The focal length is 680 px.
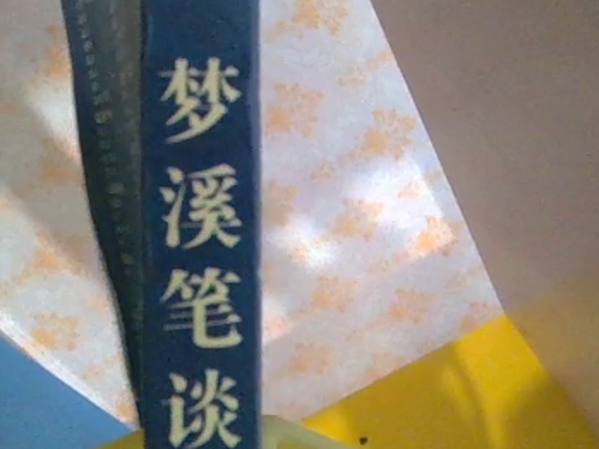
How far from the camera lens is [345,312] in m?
0.740

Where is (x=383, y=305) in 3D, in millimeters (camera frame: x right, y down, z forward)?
(89, 88, 750)

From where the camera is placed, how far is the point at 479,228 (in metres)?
0.370

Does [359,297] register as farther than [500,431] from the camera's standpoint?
Yes

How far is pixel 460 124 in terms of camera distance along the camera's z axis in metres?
0.268

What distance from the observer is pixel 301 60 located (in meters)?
0.557

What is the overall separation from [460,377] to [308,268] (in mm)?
244

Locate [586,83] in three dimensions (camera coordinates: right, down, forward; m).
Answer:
(0.056, -0.028, 0.139)

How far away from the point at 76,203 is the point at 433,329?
0.432 meters

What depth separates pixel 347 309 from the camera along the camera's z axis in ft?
2.424

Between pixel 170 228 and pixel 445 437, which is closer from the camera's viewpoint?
pixel 170 228

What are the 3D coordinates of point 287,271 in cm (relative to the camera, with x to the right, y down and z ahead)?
(-1.3, 4.7, 68.5)

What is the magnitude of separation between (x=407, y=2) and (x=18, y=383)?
266 millimetres

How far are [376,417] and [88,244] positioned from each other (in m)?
0.296

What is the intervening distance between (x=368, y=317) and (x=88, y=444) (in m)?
0.425

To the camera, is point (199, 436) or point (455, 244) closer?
point (199, 436)

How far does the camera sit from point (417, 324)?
2.562 ft

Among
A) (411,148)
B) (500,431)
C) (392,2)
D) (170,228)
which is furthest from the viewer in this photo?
(411,148)

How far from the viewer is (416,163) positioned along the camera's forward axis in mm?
650

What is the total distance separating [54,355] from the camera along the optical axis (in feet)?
2.181

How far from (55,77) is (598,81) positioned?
45.3 cm

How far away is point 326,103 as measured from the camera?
1.922ft

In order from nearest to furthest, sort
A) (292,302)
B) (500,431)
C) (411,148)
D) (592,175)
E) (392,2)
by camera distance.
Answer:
(592,175), (392,2), (500,431), (411,148), (292,302)
